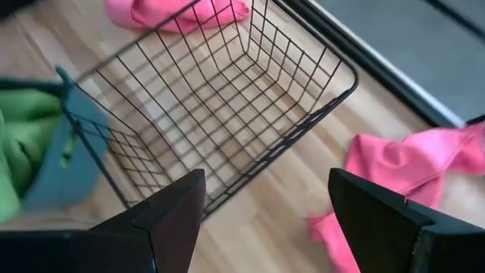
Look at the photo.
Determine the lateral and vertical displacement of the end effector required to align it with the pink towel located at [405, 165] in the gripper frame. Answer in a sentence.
The gripper should go 20.3 cm to the right and 9.6 cm down.
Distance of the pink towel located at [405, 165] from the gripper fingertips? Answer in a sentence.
The separation between the fingertips and the pink towel located at [405, 165] measures 30.2 cm.
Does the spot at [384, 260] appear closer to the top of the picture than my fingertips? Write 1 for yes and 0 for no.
0.
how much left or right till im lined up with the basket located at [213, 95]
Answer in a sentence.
The arm's lateral step to align the jaws with the basket located at [213, 95] is 6.7 cm to the left.
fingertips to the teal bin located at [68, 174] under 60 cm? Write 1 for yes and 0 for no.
1
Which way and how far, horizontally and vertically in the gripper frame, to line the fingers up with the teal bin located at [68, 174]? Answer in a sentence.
Move the gripper 23.2 cm to the left and 9.3 cm down.
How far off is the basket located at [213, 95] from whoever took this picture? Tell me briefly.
The depth of the basket located at [213, 95] is 41.2 cm.
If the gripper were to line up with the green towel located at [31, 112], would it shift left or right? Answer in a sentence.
Relative to the gripper, the green towel located at [31, 112] is on the left.
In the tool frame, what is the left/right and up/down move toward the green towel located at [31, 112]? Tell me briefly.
Move 30.0 cm to the left and 2.8 cm down.
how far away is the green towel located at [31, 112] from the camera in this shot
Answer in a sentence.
The distance between the camera and the green towel located at [31, 112] comes out to 32.8 cm.
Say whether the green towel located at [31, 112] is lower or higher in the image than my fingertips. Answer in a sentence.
In the image, the green towel located at [31, 112] appears higher than the fingertips.
